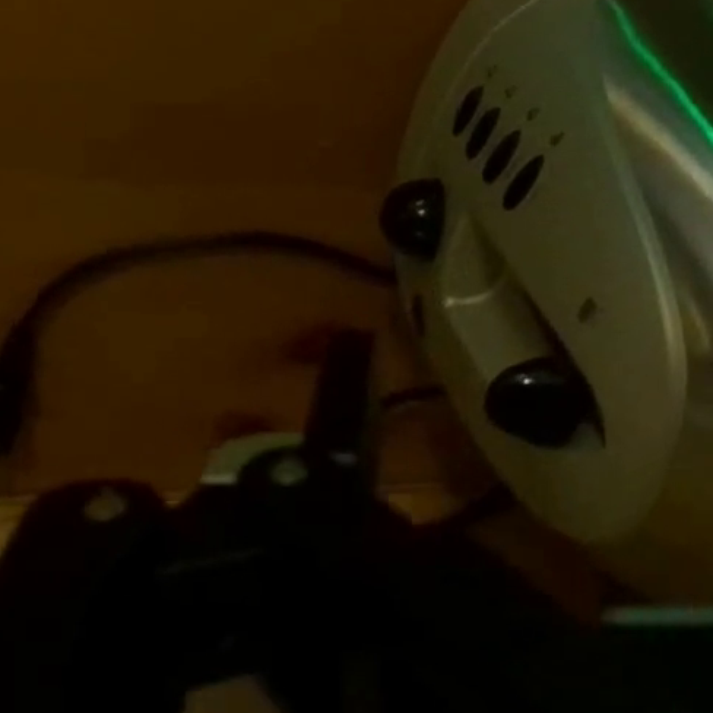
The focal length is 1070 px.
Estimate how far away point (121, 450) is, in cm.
44.5
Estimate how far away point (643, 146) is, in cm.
26.5
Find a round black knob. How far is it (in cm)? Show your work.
Position in the image: (412, 205)
Edge pixels: (412, 181), (412, 256)
Apparent span = 256 - 181 = 75 px
Physical span ≈ 2.3 cm
Depth = focal length · physical span / apparent span = 1070 · 2.3 / 75 = 32.8 cm
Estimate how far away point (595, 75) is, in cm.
28.4
